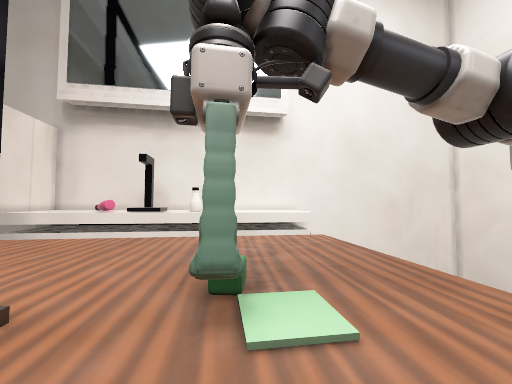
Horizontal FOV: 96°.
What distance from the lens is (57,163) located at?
4.484ft

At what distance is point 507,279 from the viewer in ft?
4.734

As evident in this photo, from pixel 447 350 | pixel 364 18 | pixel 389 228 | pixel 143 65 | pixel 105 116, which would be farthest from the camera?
pixel 389 228

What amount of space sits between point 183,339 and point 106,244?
0.384 metres

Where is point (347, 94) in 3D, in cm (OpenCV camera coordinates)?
(65.8, -70.1, 167.3)

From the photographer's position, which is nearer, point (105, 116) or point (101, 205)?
point (101, 205)

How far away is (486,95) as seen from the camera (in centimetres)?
25.7

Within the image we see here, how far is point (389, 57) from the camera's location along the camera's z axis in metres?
0.242

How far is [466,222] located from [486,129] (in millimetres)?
1900

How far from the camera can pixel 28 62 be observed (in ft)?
4.484

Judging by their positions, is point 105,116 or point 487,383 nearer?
point 487,383

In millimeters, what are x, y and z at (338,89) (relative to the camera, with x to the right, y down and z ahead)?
(590, -733, 1664)

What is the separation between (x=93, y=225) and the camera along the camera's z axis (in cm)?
137.1

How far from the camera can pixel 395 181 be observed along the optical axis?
1702mm

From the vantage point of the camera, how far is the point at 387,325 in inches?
6.00

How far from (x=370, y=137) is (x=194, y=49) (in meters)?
1.769

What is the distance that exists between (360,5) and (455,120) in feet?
0.618

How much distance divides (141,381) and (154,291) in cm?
11.2

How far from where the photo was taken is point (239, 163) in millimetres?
1532

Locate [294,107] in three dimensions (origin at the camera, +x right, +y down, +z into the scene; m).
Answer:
(0.266, -0.584, 1.607)

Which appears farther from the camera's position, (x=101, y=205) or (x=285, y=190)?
(x=285, y=190)

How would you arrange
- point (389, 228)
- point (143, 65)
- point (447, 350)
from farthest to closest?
point (389, 228) > point (143, 65) > point (447, 350)

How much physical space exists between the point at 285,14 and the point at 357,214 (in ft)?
5.334
